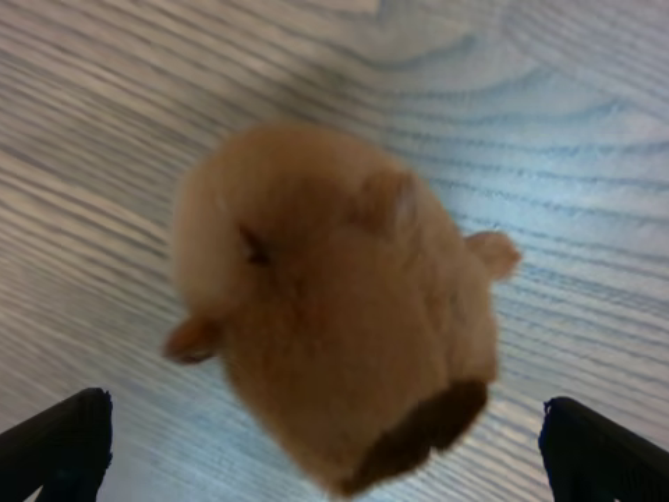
[request] From the fingertips, how far forward (along the gripper axis) is the brown plush animal, in cm? Just the number.
[reply] 0.8
[request] What's the planar correction from the current tool axis to the brown plush animal, in cm?
[reply] right 0.1, up 2.8
